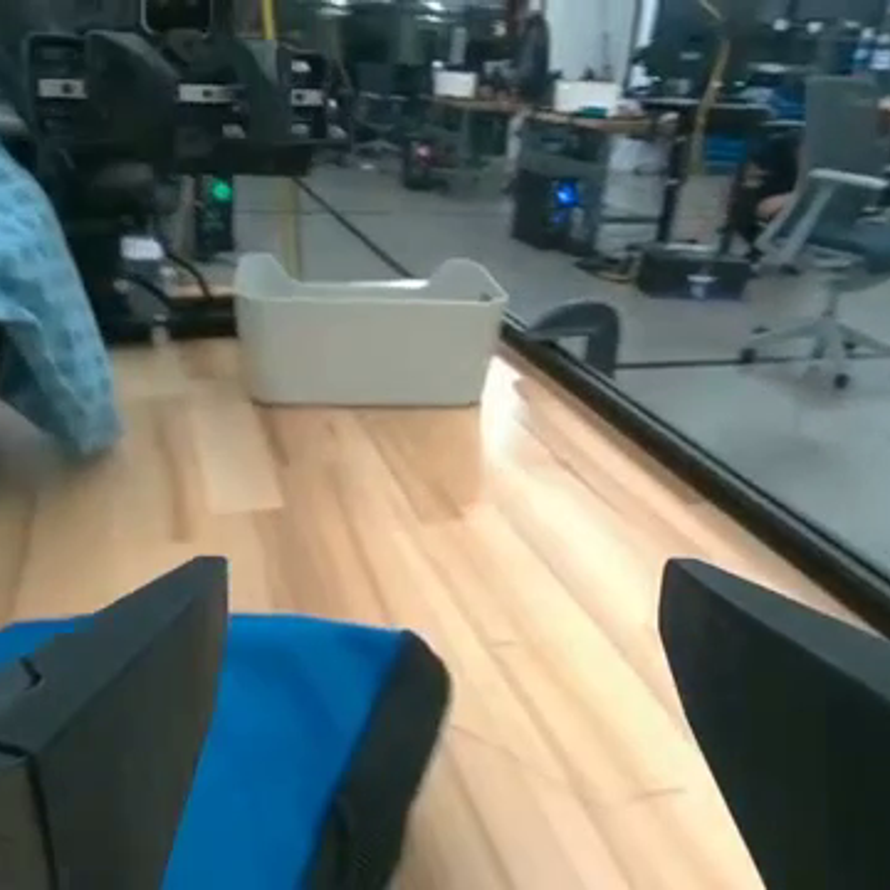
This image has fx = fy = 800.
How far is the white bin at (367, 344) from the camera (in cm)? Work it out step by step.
Physical size ≈ 18.2 cm
Edge pixels: (241, 330), (498, 330)
Size in the image = 498 - 241 = 257 px
Distance = focal length * physical size / size in the image = 800 * 18.2 / 257 = 56.7 cm
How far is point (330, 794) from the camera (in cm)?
21.0
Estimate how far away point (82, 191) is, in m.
0.625
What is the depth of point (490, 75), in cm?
493.9
